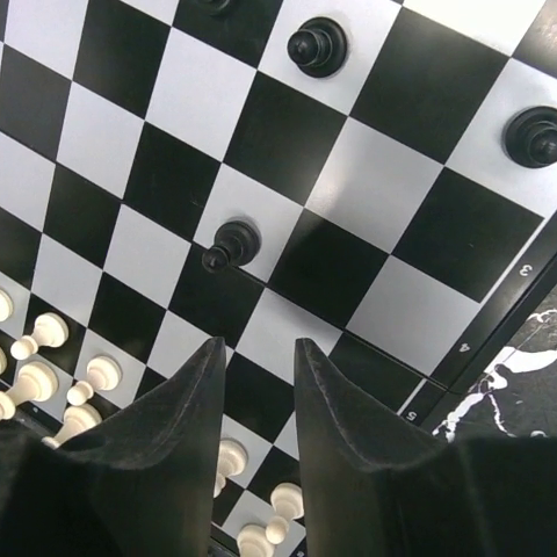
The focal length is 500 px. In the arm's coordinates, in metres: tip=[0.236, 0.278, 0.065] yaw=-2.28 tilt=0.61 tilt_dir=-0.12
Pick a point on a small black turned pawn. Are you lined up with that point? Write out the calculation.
Small black turned pawn: at (233, 250)
Where the gripper would land if it went straight down: (295, 307)
Error right in the image ~ -0.018 m
Error up in the image ~ 0.023 m
Image right, in the arm's axes = (cos(yaw), sin(yaw)) = (cos(-2.28), sin(-2.28)) = (-0.651, -0.759)
Image up, in the arm's axes = (-sin(yaw), cos(yaw)) = (0.759, -0.651)
Move = error right * image right + error up * image up = -0.018 * (-0.651, -0.759) + 0.023 * (0.759, -0.651) = (0.029, -0.001) m
Goal = tip + move = (0.236, 0.278) + (0.029, -0.001) = (0.265, 0.277) m
Distance to move = sqrt(0.029**2 + (-0.001)**2) = 0.029 m
Lined up (within 0.02 m)? 0.029 >= 0.02, so no
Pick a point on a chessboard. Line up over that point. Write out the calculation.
Chessboard: at (91, 127)
Where the gripper would land if it went straight down: (295, 307)
Error right in the image ~ -0.078 m
Error up in the image ~ 0.059 m
Image right, in the arm's axes = (cos(yaw), sin(yaw)) = (cos(-2.28), sin(-2.28)) = (-0.651, -0.759)
Image up, in the arm's axes = (-sin(yaw), cos(yaw)) = (0.759, -0.651)
Move = error right * image right + error up * image up = -0.078 * (-0.651, -0.759) + 0.059 * (0.759, -0.651) = (0.096, 0.021) m
Goal = tip + move = (0.236, 0.278) + (0.096, 0.021) = (0.332, 0.299) m
Distance to move = sqrt(0.096**2 + 0.021**2) = 0.098 m
Already lined up (within 0.02 m)? 0.098 >= 0.02, so no
